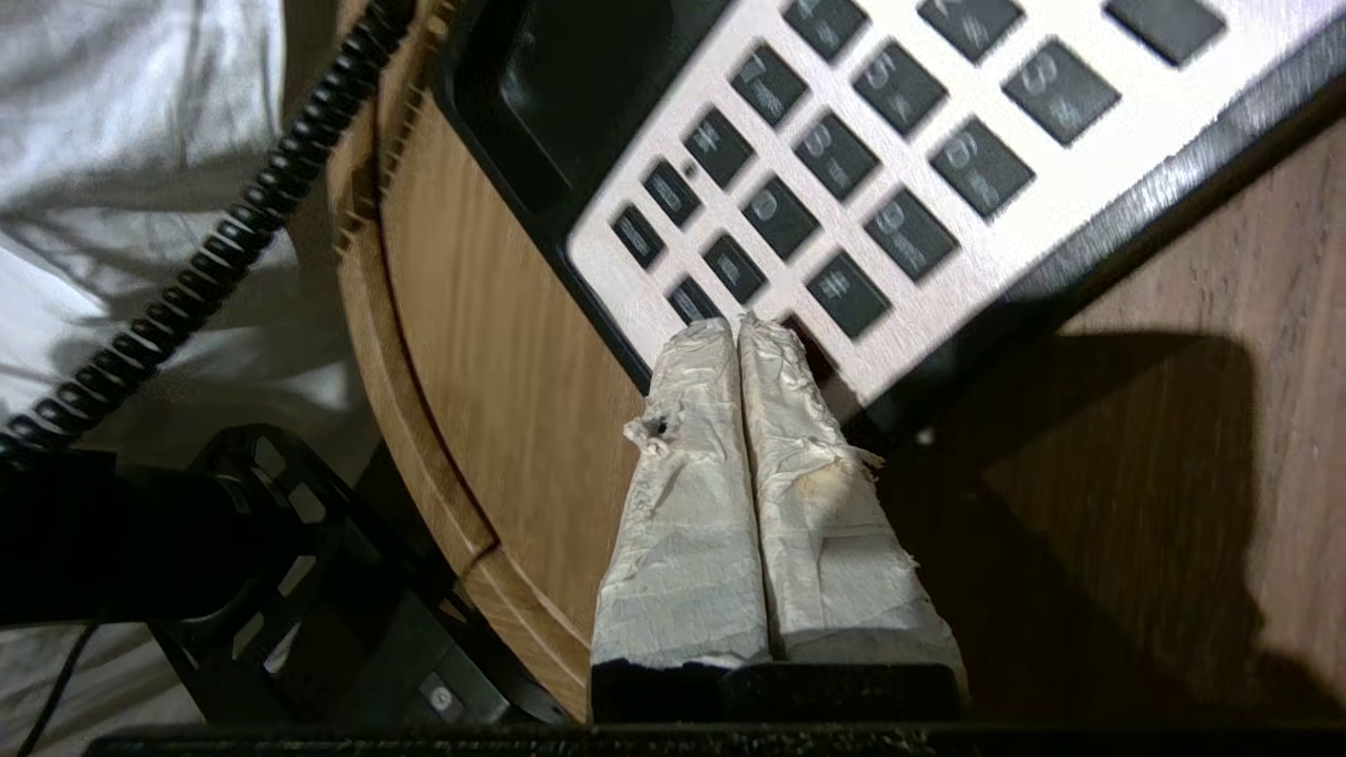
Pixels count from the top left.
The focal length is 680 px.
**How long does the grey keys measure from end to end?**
1.4 centimetres

